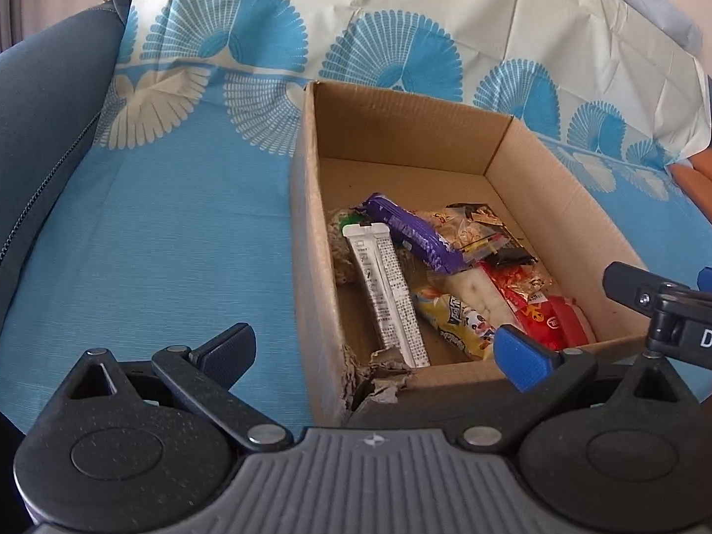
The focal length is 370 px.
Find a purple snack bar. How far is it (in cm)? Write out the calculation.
Position in the image: (408, 230)
Edges: (366, 200), (462, 270)
Span in pixels = sqrt((462 - 366)^2 + (270 - 200)^2) = 119 px
Actual span ≈ 10.5 cm
Depth = focal length * actual span / span in pixels = 370 * 10.5 / 119 = 32.6 cm
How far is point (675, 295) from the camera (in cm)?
10.7
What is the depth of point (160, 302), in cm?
27.9
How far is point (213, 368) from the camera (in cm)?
10.3
